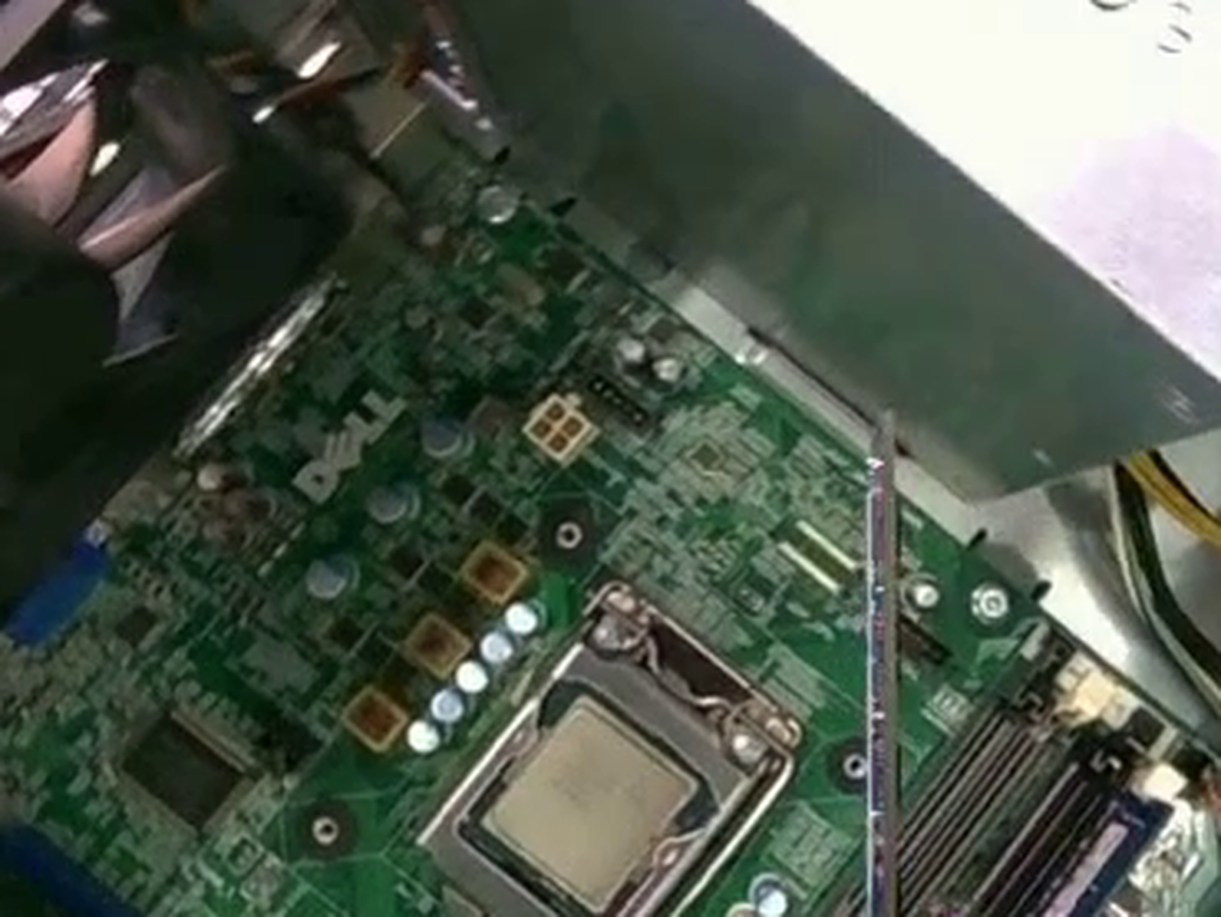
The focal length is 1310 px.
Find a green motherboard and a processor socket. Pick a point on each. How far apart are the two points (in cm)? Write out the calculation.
Green motherboard: pixel (440, 717), depth: about 25.4 cm
Processor socket: pixel (638, 766), depth: about 25.7 cm
Offset across the image: about 3.9 cm
Depth offset = 25.7 - 25.4 = 0.3 cm
Straight-line distance = sqrt(offset across the image^2 + depth offset^2) = sqrt(3.9^2 + 0.3^2) = 3.9 cm
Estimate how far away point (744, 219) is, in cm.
20.9
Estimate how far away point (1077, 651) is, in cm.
26.3
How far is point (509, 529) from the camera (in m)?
0.265
